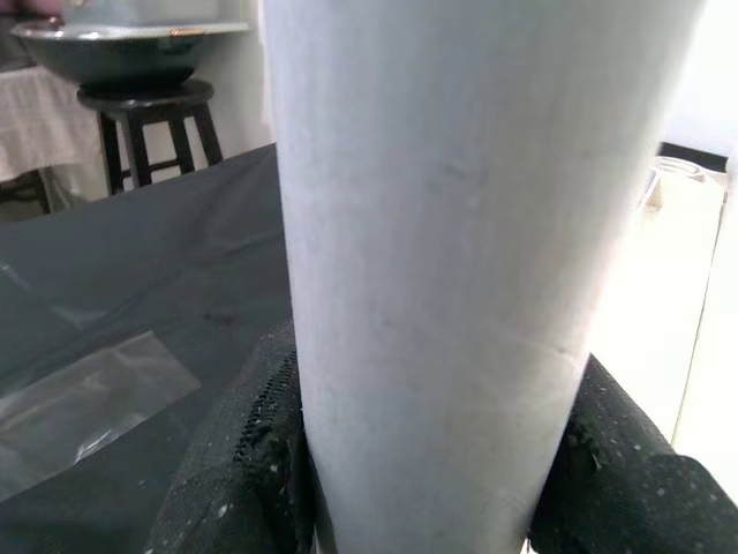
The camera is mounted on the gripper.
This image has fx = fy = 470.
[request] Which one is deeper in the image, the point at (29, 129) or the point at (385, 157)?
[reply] point at (29, 129)
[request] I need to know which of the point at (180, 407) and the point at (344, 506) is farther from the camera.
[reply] point at (180, 407)
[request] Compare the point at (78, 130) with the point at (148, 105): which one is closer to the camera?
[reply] point at (148, 105)
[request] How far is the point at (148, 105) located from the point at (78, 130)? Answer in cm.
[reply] 33.8
